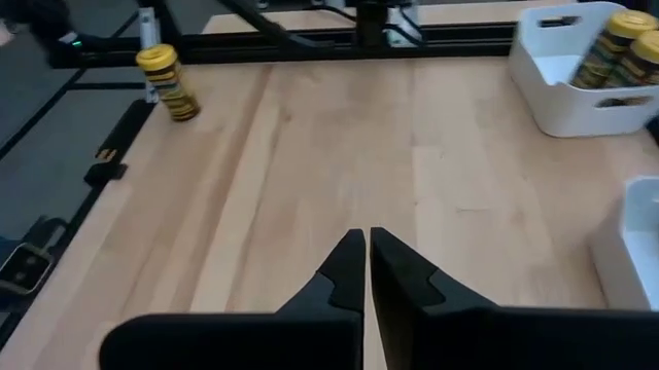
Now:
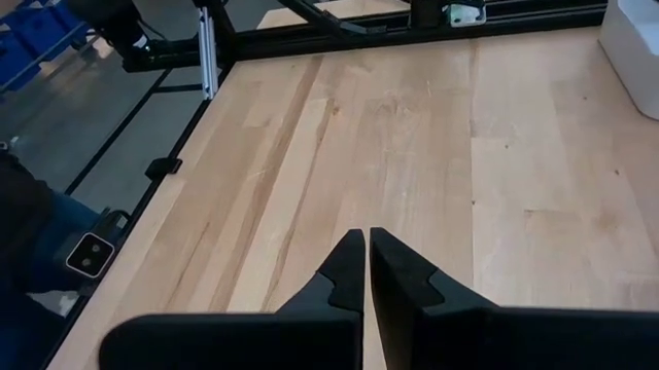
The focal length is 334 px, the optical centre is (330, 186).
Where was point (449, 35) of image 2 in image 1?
[389, 54]
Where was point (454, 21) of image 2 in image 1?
[393, 42]
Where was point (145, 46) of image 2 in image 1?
[73, 42]
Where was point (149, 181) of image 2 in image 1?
[89, 187]
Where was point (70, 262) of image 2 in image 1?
[2, 276]
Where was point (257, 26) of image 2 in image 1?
[203, 30]
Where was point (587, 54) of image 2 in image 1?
[500, 79]
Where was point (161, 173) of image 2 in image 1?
[103, 178]
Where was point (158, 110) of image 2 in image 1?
[75, 109]
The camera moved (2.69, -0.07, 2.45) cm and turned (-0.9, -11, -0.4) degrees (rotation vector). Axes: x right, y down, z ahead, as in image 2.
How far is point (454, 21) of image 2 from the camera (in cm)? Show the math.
Same point in image 1: (393, 42)
Lens distortion: small
Corrected for the turn = (393, 42) rotated by (0.9, 11, 0.4) degrees = (465, 28)
Disparity in x = 465 - 454 = 11 px
Pixels from centre = 465 - 330 = 135 px
Depth = (focal length * move right - pixels from centre * move ahead) / disparity = (334 * 2.69 - 135 * 2.45) / 11 = (898.46 - 330.75) / 11 = 567.71 / 11 = 51.6 cm
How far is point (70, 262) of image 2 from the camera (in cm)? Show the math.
Same point in image 1: (2, 276)
Lens distortion: small
Corrected for the turn = (2, 276) rotated by (0.9, 11, 0.4) degrees = (109, 256)
Disparity in x = 109 - 70 = 39 px
Pixels from centre = 109 - 330 = -221 px
Depth = (focal length * move right - pixels from centre * move ahead) / disparity = (334 * 2.69 - (-221) * 2.45) / 39 = (898.46 - (-541.45)) / 39 = 1439.91 / 39 = 36.9 cm
